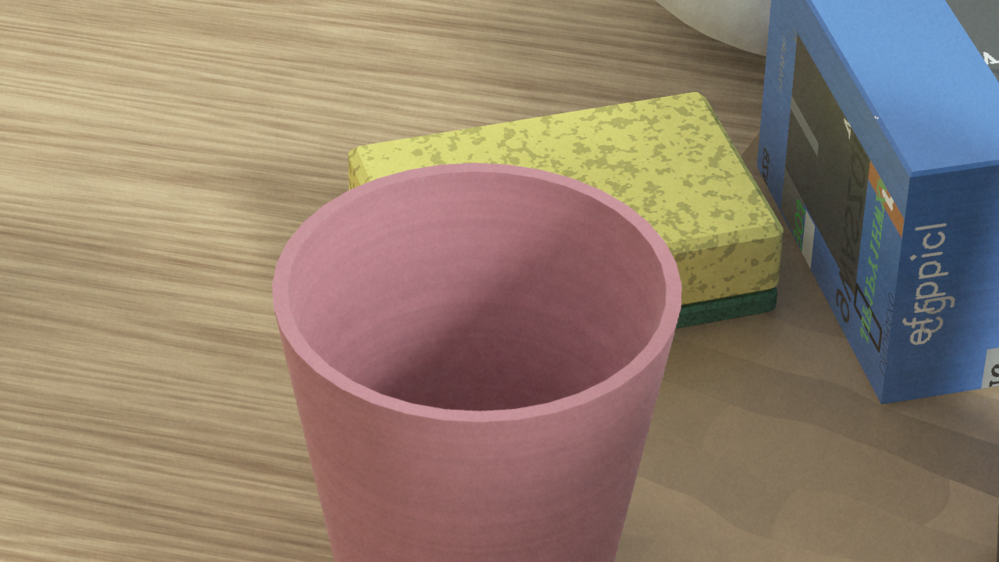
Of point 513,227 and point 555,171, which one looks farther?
point 555,171

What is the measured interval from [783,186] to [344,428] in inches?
7.64

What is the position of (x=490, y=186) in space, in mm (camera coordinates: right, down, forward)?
(-2, -19, 595)

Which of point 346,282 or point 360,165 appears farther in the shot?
point 360,165

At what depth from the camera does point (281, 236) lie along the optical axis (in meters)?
0.71

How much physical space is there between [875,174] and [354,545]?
14.9 cm

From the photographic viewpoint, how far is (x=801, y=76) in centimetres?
68.4

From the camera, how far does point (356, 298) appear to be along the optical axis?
1.955 ft

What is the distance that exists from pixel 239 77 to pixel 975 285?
214 mm

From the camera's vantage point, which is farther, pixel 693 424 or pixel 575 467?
pixel 693 424

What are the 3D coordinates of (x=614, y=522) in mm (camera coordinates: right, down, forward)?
(23, 48, 581)

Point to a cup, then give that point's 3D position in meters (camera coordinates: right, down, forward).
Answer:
[478,336], at (-0.004, 0.012, 0.613)

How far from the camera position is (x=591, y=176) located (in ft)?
2.25

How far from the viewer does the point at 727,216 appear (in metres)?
0.67

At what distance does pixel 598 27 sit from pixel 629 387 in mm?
249

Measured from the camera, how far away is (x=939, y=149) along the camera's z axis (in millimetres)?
627

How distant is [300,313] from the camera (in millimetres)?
574

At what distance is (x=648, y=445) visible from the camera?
2.134 feet
